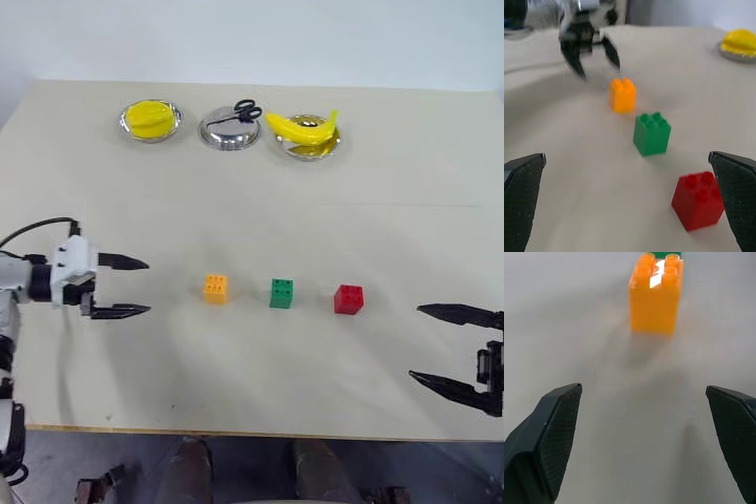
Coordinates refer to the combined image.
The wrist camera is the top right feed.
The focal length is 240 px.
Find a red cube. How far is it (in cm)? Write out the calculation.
Position in the image: (699, 200)
Endpoints: (689, 174), (703, 227)
Size in the image = sqrt((703 - 689)**2 + (227 - 174)**2) = 55 px
Real size ~ 4.7 cm
Distance from the camera = focal length * real size / size in the image = 240 * 4.7 / 55 = 20.5 cm
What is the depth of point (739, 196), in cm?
8.1
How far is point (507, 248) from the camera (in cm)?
6.6
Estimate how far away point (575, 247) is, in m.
0.185
